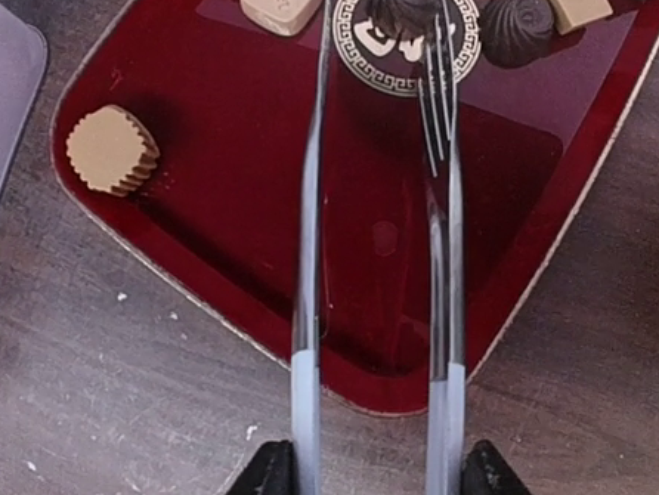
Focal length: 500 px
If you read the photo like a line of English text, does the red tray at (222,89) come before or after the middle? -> Before
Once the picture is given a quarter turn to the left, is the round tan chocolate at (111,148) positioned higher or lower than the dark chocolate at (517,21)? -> Lower
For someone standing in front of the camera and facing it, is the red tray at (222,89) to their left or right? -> Right
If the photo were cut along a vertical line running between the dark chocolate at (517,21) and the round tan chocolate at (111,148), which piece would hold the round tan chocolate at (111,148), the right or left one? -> Left
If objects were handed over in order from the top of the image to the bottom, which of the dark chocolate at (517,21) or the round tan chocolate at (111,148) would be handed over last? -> The round tan chocolate
